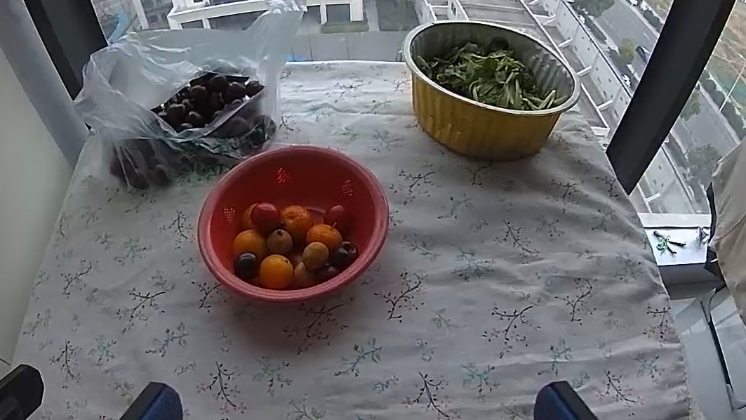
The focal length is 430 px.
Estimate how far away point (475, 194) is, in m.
0.509
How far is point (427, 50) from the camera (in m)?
0.568
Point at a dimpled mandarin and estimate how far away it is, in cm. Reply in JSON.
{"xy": [275, 274], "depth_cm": 42.8}
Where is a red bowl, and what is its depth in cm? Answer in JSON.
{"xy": [318, 179], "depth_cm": 49.3}
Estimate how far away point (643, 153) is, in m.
0.780
